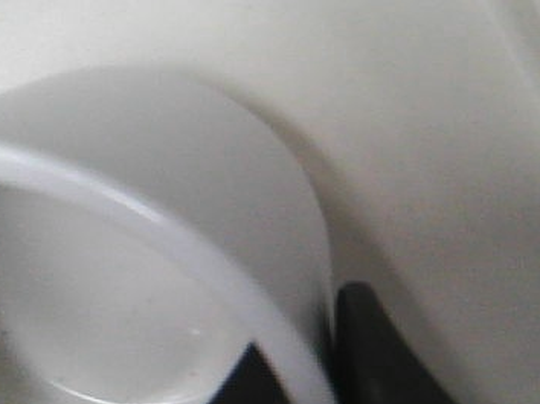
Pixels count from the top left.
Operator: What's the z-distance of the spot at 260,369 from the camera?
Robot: around 3.6 in
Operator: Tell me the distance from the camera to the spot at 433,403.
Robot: around 3.2 in
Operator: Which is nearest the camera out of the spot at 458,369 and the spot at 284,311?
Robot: the spot at 284,311
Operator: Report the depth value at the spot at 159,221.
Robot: around 3.3 in
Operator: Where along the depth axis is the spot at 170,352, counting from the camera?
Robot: around 6.8 in
